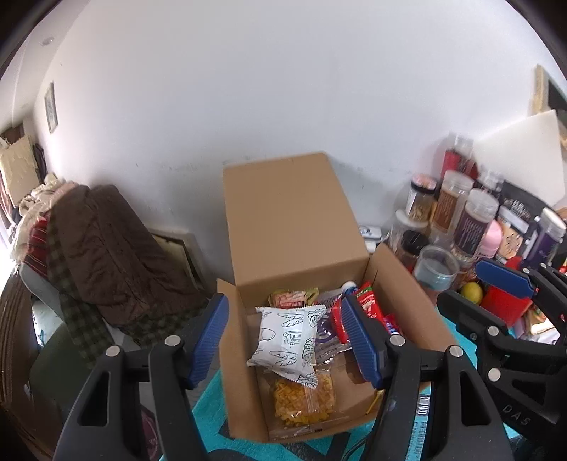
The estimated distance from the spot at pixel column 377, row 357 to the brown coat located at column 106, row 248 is 28 inches.
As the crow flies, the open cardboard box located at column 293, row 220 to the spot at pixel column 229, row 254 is 18 inches.
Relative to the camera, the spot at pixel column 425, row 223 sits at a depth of 16 inches.
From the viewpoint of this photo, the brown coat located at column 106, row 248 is 20 inches away.
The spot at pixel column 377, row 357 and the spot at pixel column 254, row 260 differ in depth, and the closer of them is the spot at pixel column 377, row 357.
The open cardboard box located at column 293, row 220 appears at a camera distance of 15 inches.
